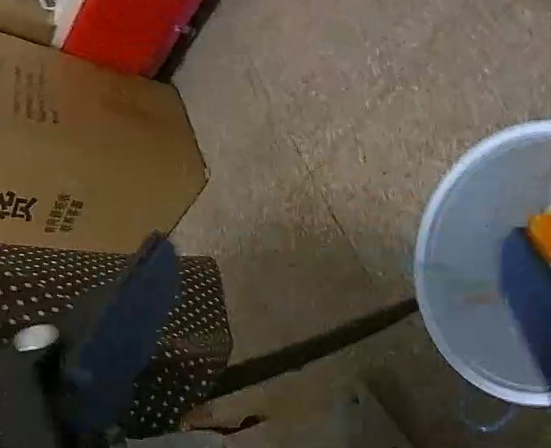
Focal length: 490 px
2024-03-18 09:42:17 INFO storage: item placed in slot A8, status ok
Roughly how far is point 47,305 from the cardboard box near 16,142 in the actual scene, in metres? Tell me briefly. The direct distance between point 47,305 and the cardboard box near 16,142 works out to 0.722 meters.
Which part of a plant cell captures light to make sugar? The chloroplast
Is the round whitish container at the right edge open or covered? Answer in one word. Open
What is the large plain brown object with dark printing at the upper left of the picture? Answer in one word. Box
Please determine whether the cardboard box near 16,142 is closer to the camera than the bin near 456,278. No.
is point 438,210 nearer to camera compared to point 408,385 Yes.
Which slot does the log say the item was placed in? The item was placed in slot A8.
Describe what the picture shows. A view down onto a greyish-brown floor shows a cardboard box, something red and a dark polka-dot item on the left, and a round whitish container with something orange in it on the right, with dark blurry gripper fingers in front.
